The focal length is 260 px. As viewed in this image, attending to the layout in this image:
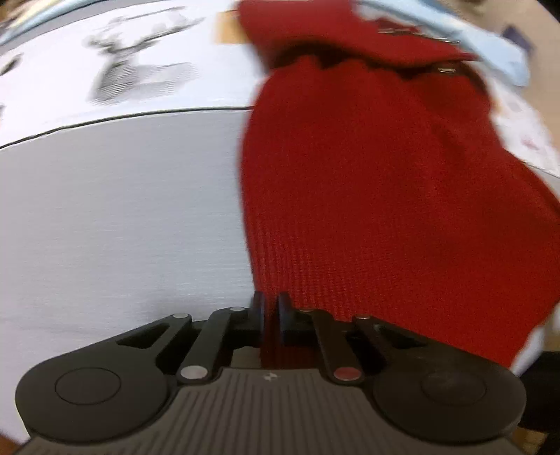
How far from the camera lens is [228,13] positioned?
0.30 meters

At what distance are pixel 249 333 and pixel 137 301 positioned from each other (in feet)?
0.39

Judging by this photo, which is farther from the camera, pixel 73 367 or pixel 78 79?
pixel 78 79

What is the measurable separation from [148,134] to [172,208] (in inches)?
3.31

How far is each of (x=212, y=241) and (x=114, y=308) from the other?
0.310 ft

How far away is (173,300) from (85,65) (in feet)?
1.11

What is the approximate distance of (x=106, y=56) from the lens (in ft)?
0.79

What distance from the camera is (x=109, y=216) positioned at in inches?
7.31

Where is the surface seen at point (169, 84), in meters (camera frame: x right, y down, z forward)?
(-0.114, -0.165, 0.237)

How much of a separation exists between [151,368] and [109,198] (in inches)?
7.24

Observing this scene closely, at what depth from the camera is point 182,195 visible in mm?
203

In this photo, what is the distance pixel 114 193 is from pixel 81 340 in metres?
0.13

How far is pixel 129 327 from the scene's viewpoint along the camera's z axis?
164 millimetres

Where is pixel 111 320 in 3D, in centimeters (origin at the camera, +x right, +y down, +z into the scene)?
(-12.2, 6.5, 16.3)

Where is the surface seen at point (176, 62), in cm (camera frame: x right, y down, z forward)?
(-11.6, -20.9, 25.0)

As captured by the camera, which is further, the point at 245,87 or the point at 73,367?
the point at 245,87

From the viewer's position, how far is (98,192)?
0.19m

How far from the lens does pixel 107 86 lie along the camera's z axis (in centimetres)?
22.5

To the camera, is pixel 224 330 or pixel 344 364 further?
pixel 224 330

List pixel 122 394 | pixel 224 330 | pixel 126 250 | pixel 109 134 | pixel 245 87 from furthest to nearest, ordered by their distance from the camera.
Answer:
pixel 245 87 > pixel 109 134 > pixel 126 250 > pixel 224 330 > pixel 122 394

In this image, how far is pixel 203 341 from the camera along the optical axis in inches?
2.91

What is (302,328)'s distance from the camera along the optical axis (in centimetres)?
9.7

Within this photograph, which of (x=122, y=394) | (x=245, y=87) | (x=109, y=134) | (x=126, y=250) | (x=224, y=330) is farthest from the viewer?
(x=245, y=87)
